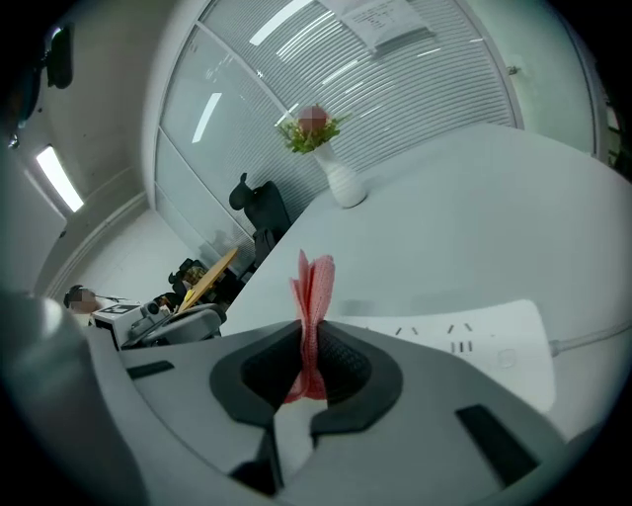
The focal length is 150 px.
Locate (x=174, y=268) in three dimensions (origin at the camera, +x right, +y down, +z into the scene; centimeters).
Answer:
(-300.8, 41.0, 254.3)

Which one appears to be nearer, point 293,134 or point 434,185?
point 434,185

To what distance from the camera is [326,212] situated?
572mm

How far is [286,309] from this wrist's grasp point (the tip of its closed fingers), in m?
0.182

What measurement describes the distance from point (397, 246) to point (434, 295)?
106 millimetres

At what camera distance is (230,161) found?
3.368 ft

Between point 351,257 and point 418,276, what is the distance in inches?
5.13

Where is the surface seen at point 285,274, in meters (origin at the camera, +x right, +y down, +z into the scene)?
(-0.070, 0.066, 0.388)

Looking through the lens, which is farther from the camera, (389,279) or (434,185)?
(434,185)

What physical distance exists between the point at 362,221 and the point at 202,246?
9.233ft

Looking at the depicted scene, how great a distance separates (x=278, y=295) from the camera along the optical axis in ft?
1.086

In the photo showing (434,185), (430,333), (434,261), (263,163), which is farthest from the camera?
(263,163)

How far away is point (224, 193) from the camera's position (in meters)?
1.278

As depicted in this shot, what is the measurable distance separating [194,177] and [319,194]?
4.699 ft

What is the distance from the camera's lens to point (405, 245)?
21.3cm

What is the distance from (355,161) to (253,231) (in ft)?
3.827

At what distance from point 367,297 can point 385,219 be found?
0.187 meters

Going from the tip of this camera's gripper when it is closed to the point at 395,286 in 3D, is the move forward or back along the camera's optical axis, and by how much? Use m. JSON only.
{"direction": "forward", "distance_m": 0.070}

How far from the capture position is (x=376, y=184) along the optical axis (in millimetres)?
479

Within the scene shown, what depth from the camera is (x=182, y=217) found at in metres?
1.959

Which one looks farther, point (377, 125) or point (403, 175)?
point (377, 125)

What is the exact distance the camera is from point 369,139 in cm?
64.2

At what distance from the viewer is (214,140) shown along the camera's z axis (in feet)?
3.048

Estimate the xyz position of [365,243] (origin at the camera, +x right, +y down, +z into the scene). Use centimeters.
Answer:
(10.5, -1.2, 28.1)

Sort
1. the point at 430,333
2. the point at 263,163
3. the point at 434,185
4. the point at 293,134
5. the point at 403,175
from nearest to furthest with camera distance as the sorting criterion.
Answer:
the point at 430,333 → the point at 434,185 → the point at 293,134 → the point at 403,175 → the point at 263,163

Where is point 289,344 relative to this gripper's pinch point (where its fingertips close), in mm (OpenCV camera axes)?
(-7, 6, -24)

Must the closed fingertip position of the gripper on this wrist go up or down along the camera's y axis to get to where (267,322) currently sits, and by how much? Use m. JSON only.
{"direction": "down", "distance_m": 0.096}
